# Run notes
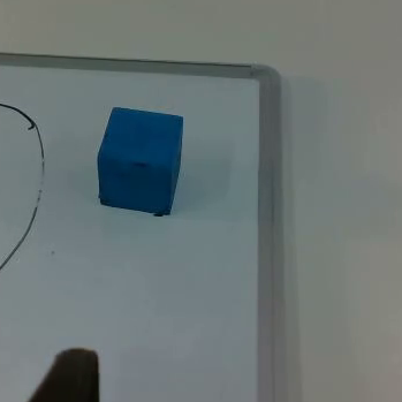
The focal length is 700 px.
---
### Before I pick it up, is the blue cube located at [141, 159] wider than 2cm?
Yes

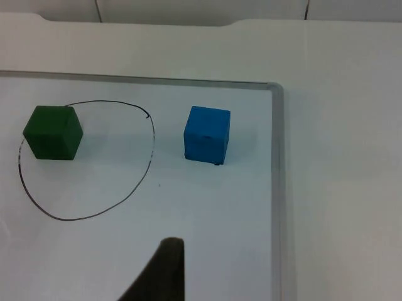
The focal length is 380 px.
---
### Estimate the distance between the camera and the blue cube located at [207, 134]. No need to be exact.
45cm

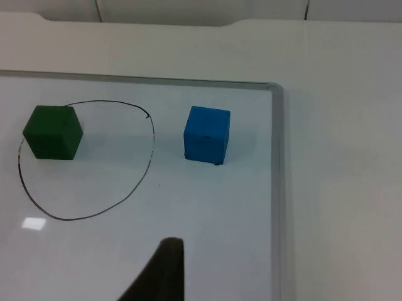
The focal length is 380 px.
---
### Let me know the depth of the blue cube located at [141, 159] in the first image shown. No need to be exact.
45cm

